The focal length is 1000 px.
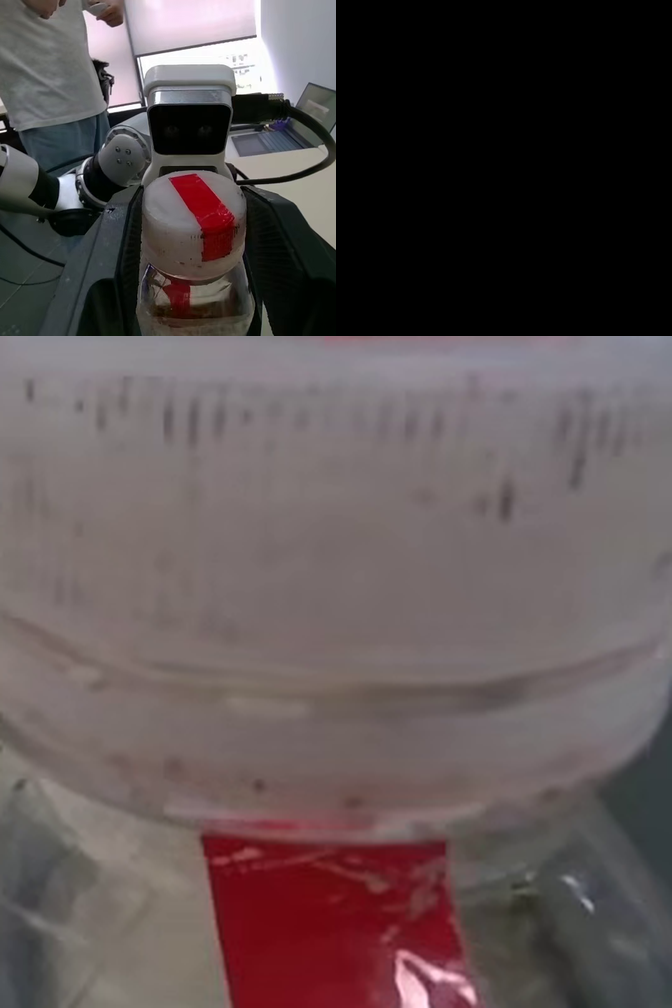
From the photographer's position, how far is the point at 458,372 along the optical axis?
62 mm

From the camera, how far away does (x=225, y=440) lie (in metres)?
0.062

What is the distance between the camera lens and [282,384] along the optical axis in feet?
0.202

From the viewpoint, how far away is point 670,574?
69 mm
